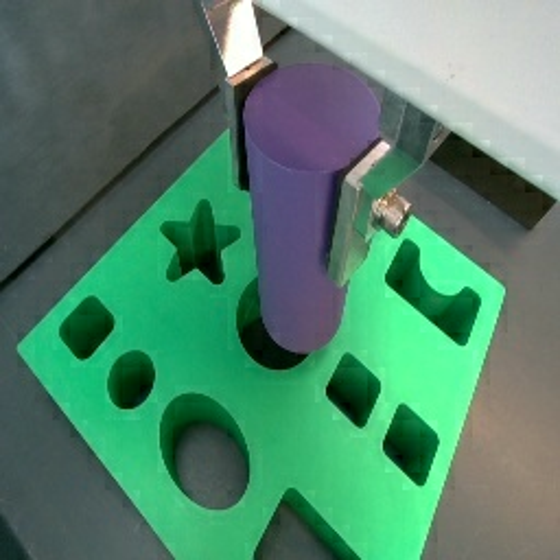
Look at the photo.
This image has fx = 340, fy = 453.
In camera coordinates, point (178,160) has a depth of 0.333 m.
Weighing point (438,165) against point (222,449) for camera distance, the nearer is point (222,449).
The camera's distance to point (545,497) comes out to 0.238 m.
The depth of point (386,351) is 0.217 m.
The distance from the camera to point (241,324) is 0.243 m.
